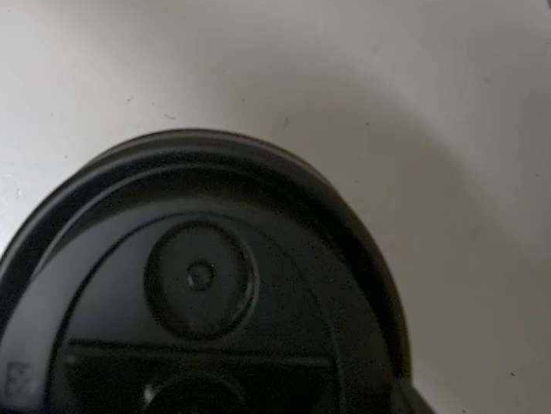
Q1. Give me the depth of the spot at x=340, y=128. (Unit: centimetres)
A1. Maybe 22.3 centimetres.

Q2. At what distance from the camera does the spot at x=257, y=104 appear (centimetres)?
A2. 21.5 centimetres, roughly.

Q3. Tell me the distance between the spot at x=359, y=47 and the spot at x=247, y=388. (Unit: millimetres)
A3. Around 166 millimetres.

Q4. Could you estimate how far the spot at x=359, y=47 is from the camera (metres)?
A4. Approximately 0.224 metres.

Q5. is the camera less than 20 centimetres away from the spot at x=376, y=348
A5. yes

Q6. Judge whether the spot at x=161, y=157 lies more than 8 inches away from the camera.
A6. no

